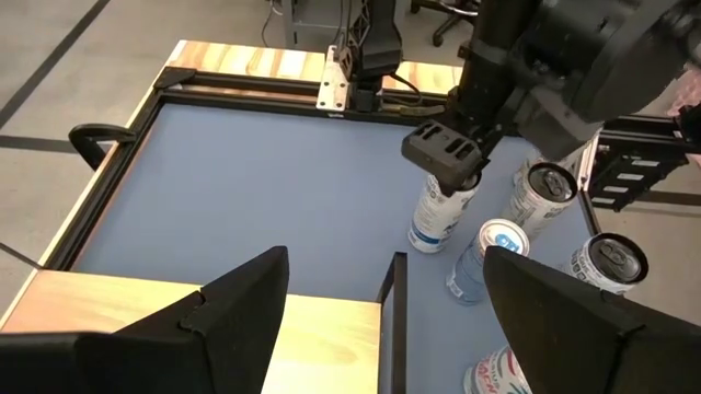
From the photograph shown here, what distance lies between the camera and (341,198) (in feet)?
1.856

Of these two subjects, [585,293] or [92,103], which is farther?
[92,103]

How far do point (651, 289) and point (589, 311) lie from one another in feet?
6.047

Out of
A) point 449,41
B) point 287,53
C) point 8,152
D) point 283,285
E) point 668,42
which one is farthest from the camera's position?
point 449,41

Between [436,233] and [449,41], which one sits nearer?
[436,233]

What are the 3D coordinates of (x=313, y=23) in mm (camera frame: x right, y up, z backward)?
(-224, 998, -1981)

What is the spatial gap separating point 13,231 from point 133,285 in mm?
1457

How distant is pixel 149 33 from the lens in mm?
2274

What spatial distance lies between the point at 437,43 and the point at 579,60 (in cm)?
230.0

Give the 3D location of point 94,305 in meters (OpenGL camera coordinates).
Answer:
(-0.291, -0.118, -0.395)

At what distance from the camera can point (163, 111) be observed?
646 millimetres

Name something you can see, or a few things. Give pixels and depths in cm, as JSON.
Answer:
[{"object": "upright white-and-blue can", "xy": [438, 220], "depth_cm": 44.6}]

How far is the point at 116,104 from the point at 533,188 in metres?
2.124

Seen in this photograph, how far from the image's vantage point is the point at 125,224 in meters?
0.507

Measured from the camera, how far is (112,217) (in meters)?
0.511

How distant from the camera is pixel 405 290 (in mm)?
291

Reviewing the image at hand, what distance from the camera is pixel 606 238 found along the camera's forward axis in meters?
0.346

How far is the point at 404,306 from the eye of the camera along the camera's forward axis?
0.923 feet
